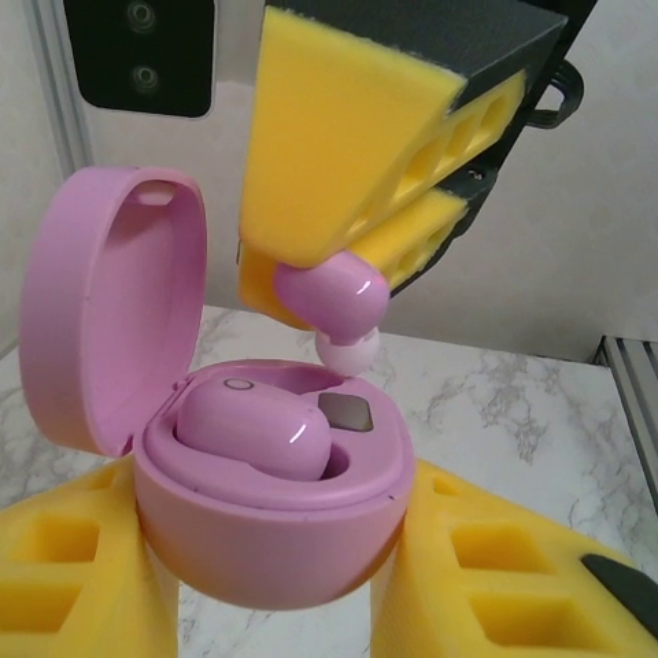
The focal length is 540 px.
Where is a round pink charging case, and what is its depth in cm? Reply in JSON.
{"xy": [114, 280], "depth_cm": 8.2}
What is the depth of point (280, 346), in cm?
66.6
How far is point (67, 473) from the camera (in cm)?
49.9
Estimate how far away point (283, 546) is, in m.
0.06
